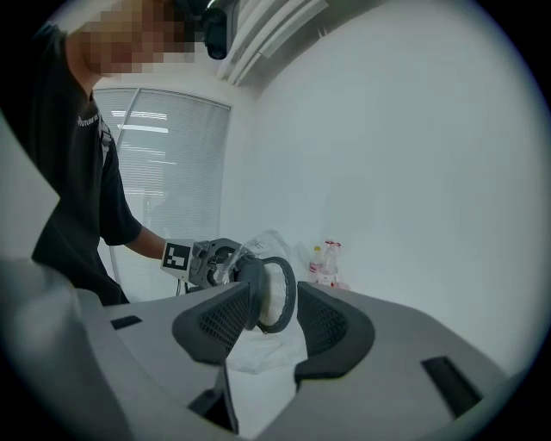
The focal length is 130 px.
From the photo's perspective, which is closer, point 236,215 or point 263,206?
point 263,206

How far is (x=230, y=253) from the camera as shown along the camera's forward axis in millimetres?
302

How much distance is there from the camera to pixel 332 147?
0.561 metres

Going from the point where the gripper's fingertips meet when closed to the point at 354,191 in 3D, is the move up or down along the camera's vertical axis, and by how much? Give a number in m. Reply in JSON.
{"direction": "up", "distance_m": 0.170}

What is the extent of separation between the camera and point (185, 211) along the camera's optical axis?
115.7 centimetres

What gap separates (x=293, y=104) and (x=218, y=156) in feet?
2.970

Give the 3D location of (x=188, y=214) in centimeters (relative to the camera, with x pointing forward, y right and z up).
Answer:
(117.6, -85.2, 4.6)

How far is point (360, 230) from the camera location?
47.3 centimetres

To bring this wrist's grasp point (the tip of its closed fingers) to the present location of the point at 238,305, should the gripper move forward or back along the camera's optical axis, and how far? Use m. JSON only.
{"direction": "back", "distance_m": 0.019}

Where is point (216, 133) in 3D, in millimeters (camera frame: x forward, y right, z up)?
(1218, -631, 955)

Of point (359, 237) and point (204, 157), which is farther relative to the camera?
point (204, 157)

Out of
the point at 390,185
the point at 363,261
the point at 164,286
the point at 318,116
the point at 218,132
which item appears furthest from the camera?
the point at 218,132

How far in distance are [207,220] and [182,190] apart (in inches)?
15.88

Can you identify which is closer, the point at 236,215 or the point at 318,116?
the point at 318,116

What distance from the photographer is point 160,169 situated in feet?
3.223

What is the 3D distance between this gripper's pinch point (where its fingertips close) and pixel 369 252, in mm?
515

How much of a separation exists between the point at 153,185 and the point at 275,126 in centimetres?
124.8

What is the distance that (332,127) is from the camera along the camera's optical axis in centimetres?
54.9

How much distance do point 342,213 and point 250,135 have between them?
1.328 m

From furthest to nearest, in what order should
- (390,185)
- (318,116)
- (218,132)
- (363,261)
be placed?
(218,132) → (318,116) → (363,261) → (390,185)

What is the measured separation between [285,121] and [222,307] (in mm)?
1125

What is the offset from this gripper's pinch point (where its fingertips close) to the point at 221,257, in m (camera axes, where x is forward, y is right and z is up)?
(0.183, -0.116, -0.038)

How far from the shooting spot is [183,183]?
1120 mm

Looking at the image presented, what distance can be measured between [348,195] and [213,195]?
1.243 m

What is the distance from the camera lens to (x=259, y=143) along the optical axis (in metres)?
1.145

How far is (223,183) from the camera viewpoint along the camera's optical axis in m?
1.299

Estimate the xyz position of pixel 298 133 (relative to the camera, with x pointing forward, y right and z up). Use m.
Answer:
(0.746, 0.159, 0.560)
